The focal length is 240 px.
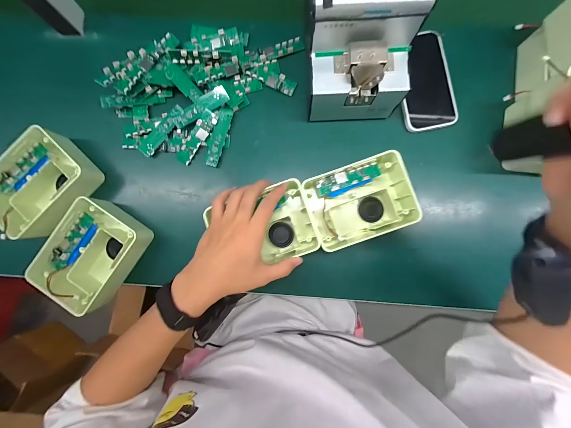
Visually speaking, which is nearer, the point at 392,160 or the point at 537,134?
the point at 537,134

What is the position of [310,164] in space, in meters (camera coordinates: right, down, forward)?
(0.040, -0.080, 0.394)

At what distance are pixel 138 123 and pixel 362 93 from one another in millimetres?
343

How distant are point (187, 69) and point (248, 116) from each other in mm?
121

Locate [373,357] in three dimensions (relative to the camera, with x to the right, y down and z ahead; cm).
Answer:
(12.7, 20.7, 35.4)

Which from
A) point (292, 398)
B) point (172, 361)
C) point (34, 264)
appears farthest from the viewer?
point (172, 361)

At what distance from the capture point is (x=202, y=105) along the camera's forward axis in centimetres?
38.1

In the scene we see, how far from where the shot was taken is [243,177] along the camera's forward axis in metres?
0.40

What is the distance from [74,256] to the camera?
1.190ft

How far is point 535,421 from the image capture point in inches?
8.04

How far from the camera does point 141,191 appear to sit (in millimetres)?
397

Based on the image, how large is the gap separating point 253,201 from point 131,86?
0.26 m

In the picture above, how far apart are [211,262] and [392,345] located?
1.240 feet

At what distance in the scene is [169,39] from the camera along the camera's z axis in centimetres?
38.4

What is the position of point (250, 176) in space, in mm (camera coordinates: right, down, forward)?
(-56, -61, 396)

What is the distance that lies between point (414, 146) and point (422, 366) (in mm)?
374

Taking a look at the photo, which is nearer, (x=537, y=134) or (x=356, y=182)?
(x=537, y=134)

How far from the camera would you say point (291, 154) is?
391 millimetres

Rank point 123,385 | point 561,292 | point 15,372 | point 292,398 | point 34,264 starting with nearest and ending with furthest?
point 561,292 → point 292,398 → point 123,385 → point 34,264 → point 15,372

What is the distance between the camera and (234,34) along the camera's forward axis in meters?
0.39

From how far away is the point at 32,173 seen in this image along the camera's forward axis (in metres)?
0.37

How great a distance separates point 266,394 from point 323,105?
0.38 meters

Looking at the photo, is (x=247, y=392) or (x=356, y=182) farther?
(x=356, y=182)
